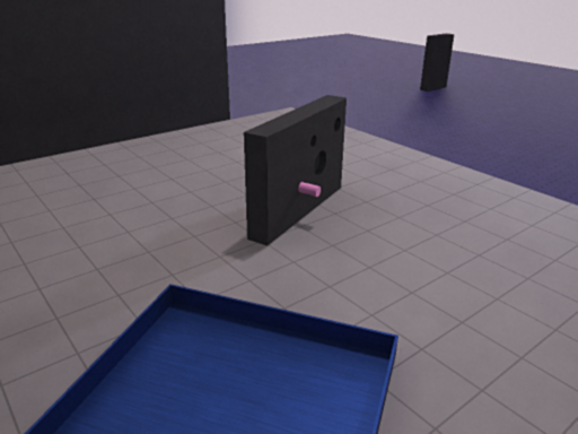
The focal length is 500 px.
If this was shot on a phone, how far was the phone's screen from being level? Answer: About 63°.
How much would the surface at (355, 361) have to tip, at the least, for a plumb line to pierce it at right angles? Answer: About 0°.
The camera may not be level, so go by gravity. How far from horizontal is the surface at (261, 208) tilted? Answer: About 90°.
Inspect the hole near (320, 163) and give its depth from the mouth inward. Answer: About 7 mm.
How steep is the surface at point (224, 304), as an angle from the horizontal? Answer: About 90°.
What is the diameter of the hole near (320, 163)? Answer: About 25 mm.
